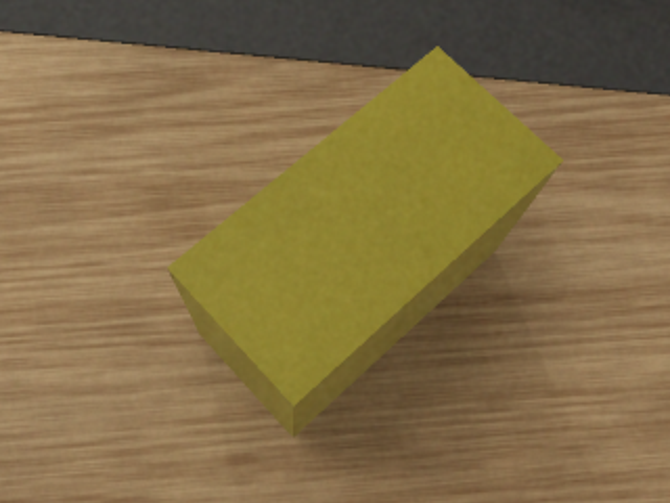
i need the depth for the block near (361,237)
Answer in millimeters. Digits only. 208
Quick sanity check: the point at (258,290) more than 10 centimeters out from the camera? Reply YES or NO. YES
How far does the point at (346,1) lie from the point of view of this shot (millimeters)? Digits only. 326
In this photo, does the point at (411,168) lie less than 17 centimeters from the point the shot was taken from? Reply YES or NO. NO
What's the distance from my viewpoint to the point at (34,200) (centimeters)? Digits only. 28.7
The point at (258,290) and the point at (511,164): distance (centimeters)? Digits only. 8.3
